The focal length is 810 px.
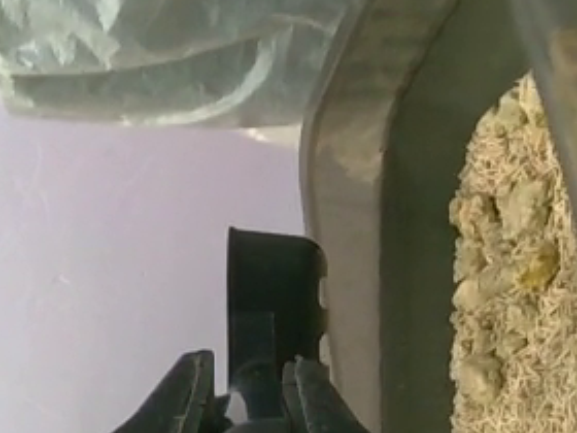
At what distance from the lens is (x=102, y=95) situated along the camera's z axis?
44.8 centimetres

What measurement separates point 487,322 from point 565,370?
5.7 centimetres

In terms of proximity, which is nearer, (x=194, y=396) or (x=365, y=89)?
(x=194, y=396)

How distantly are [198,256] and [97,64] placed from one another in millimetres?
526

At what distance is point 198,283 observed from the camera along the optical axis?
91.5cm

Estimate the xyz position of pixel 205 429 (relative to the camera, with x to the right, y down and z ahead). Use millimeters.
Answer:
(-11, 29, 108)

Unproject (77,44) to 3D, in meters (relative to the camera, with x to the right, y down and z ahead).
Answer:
(-0.103, -0.084, 0.398)

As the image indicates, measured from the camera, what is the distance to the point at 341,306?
383mm

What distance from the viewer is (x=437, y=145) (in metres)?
0.417

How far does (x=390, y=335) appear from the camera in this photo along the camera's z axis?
391 millimetres

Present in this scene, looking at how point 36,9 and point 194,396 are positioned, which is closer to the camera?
point 194,396

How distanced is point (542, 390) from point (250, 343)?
7.36 inches

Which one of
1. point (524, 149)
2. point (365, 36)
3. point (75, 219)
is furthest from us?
point (75, 219)

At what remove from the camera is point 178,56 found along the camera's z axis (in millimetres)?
408

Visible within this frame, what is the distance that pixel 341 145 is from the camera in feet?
1.327

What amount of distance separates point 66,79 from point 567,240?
0.263 metres

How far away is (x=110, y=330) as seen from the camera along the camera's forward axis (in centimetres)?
88.8

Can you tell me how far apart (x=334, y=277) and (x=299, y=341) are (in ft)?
0.576

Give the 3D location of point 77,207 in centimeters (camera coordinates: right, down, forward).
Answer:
(-23.5, -1.0, 89.7)

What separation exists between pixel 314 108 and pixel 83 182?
1.867 feet

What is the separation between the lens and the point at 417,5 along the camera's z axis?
1.106ft

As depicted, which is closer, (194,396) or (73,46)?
(194,396)

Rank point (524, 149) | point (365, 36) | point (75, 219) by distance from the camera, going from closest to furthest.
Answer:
point (365, 36), point (524, 149), point (75, 219)
